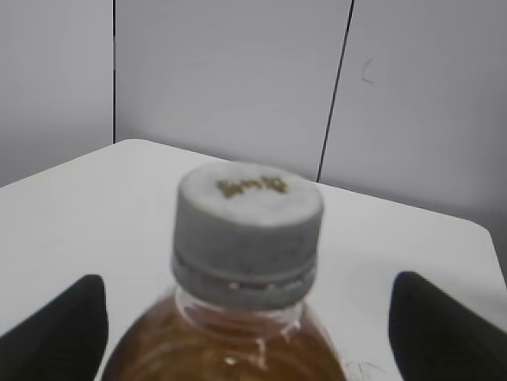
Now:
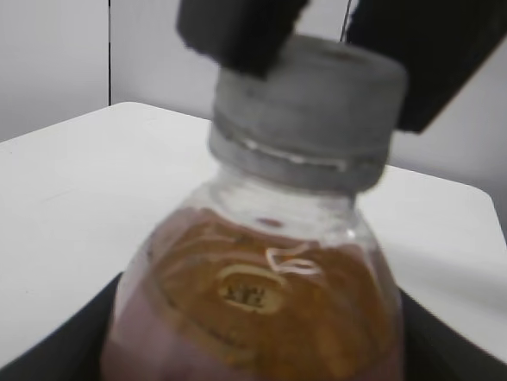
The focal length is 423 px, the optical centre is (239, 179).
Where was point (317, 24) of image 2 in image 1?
[312, 64]
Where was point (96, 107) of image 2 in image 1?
[99, 144]
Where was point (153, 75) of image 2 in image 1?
[155, 113]
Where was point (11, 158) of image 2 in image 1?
[16, 199]
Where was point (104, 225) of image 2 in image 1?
[105, 267]
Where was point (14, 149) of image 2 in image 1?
[18, 189]
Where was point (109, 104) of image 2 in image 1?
[114, 139]
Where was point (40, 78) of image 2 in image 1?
[45, 118]
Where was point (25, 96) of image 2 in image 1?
[30, 136]
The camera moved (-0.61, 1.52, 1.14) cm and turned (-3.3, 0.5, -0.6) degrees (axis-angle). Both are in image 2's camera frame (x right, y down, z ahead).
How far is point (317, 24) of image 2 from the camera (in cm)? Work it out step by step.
Match in image 1: (312, 64)
Lens distortion: small
With the camera's turn undone = (312, 64) rotated by (3.3, -0.5, 0.6) degrees = (311, 38)
Shift in y = 38 - 24 = 14 px
Pixels from centre = 38 - 179 = -141 px
Depth = (focal length · move down - pixels from centre · move ahead) / shift = (423 · 1.52 - (-141) · 1.14) / 14 = (642.96 - (-160.74)) / 14 = 803.7 / 14 = 57.4 cm
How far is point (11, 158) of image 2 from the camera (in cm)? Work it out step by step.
Match in image 1: (16, 199)
Lens distortion: small
With the camera's turn undone = (16, 199) rotated by (3.3, -0.5, 0.6) degrees = (11, 172)
Shift in y = 172 - 158 = 14 px
Pixels from centre = 172 - 179 = -7 px
Depth = (focal length · move down - pixels from centre · move ahead) / shift = (423 · 1.52 - (-7) · 1.14) / 14 = (642.96 - (-7.98)) / 14 = 650.94 / 14 = 46.5 cm
